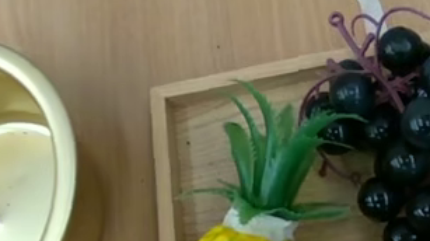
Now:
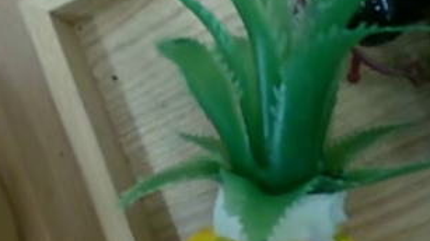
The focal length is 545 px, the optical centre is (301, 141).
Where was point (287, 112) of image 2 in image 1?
[275, 172]
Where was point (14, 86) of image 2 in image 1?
[126, 135]
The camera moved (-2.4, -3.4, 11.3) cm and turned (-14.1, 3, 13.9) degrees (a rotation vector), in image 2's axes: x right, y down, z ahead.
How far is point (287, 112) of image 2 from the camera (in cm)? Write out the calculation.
In image 1: (275, 172)
Lens distortion: small
Without the rotation = (275, 172) rotated by (14.1, -3, -13.9) degrees = (238, 47)
Shift in y = 47 − 112 = -65 px
Pixels from centre = 47 − 141 = -94 px
Depth = (focal length × move down − pixels from centre × move ahead) / shift = (545 × (-3.4) − (-94) × 11.3) / (-65) = (-1853 − (-1062.2)) / (-65) = -790.8 / (-65) = 12.2 cm
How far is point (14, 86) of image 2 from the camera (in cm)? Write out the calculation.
In image 1: (126, 135)
Lens distortion: small
Without the rotation = (126, 135) rotated by (14.1, -3, -13.9) degrees = (77, 46)
Shift in x = 77 − 14 = 63 px
Pixels from centre = 77 − 301 = -224 px
Depth = (focal length × move right − pixels from centre × move ahead) / shift = (545 × (-2.4) − (-224) × 11.3) / 63 = (-1308 − (-2531.2)) / 63 = 1223.2 / 63 = 19.4 cm
